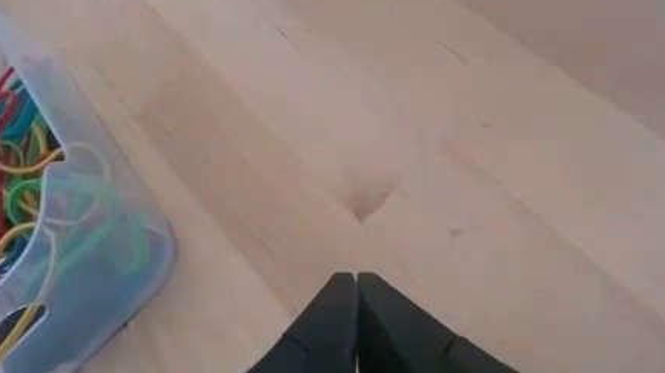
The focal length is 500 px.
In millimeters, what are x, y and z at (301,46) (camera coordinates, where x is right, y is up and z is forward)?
(-15, 65, 236)

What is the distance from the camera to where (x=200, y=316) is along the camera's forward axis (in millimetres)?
211

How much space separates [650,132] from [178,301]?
19.5 cm

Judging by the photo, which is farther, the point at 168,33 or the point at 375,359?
the point at 168,33

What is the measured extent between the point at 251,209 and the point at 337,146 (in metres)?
0.05

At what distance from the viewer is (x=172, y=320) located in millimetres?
215

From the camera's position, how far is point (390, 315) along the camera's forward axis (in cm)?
8.4

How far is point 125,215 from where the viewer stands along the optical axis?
204mm

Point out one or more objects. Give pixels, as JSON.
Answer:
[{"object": "clear bin", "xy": [112, 275]}]

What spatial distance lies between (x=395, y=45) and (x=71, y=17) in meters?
0.20

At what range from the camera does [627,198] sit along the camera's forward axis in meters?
0.17

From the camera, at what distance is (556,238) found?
175 millimetres

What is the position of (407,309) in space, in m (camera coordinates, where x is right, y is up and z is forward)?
(0.013, -0.021, 0.085)

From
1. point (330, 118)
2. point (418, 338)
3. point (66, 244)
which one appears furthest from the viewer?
point (330, 118)

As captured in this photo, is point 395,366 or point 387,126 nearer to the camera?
point 395,366

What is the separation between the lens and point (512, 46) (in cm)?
20.2

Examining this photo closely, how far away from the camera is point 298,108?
0.741ft

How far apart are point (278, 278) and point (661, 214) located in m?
0.14
